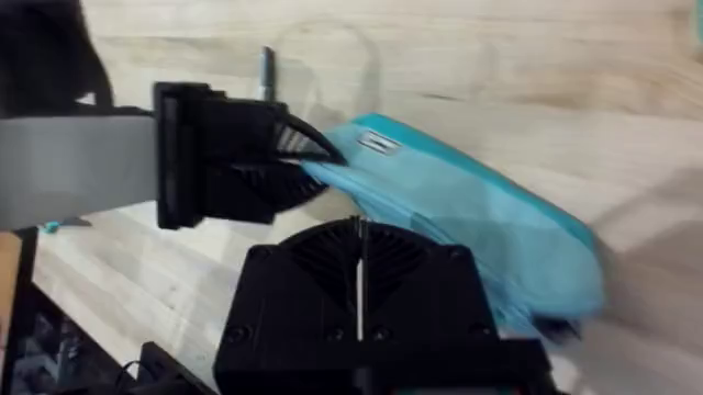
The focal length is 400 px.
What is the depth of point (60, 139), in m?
0.217
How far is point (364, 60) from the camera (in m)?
0.386
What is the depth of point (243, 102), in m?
0.272
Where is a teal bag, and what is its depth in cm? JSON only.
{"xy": [423, 190], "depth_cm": 26.6}
